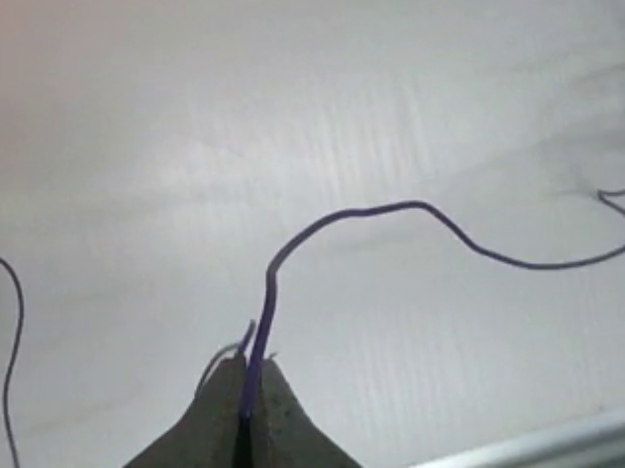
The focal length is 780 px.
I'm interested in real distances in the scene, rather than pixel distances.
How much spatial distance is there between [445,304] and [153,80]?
16.9 cm

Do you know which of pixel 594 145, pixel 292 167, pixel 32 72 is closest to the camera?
pixel 32 72

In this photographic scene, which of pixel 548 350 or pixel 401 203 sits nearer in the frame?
pixel 401 203

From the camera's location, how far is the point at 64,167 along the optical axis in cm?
32.6

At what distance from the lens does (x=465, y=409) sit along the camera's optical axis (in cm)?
38.0

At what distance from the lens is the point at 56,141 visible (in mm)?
324

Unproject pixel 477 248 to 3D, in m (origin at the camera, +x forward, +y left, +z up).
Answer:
(0.375, -0.075, -0.008)

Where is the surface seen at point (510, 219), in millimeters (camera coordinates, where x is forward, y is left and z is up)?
(378, -91, 6)

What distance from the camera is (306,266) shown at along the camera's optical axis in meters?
0.35

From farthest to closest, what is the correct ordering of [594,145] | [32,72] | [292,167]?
[594,145], [292,167], [32,72]

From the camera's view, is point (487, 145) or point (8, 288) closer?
point (8, 288)

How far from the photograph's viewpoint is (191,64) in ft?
1.11

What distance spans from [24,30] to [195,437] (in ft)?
0.88

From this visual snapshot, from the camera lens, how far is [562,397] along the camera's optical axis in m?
0.39

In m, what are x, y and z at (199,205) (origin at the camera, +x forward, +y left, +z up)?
(0.341, 0.052, 0.012)

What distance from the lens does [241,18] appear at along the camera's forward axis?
0.34 m

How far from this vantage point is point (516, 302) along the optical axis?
38.2cm

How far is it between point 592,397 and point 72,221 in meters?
0.27

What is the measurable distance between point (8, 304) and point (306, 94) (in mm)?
159

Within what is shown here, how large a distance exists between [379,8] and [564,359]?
0.19m

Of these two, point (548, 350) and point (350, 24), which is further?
point (548, 350)

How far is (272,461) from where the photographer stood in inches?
3.51

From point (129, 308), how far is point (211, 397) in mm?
231
